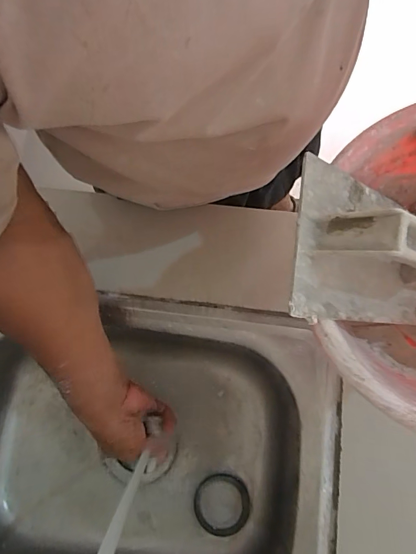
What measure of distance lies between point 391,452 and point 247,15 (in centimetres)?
47.5

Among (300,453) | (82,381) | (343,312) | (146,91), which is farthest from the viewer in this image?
(300,453)

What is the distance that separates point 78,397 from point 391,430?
0.363 metres

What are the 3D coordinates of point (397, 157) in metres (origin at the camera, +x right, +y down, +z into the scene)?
(0.160, -0.101, 0.340)

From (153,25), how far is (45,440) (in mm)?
581

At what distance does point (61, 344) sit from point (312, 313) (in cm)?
26.1

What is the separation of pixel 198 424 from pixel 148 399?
0.123 m

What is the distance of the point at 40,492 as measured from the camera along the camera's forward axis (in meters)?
0.571

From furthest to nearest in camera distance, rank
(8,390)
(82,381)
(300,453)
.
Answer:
(8,390) → (300,453) → (82,381)

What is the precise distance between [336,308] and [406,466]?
0.297 metres

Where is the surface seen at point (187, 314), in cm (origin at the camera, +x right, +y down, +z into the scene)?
(-2.6, 4.8, 50.9)

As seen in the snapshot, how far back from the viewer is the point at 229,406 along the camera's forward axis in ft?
1.967

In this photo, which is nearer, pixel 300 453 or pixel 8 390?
pixel 300 453

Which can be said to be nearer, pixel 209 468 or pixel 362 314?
pixel 362 314

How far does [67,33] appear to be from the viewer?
167 mm

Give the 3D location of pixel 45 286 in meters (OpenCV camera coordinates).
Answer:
(-0.155, 0.009, 0.386)

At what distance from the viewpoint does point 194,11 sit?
18.8 cm

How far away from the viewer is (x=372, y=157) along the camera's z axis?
1.054ft

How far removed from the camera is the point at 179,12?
0.601 feet

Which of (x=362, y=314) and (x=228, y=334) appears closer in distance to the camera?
(x=362, y=314)

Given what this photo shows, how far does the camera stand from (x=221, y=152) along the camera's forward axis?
1.097ft

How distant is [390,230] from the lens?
0.823ft

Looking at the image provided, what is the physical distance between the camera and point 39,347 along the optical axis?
0.396 metres
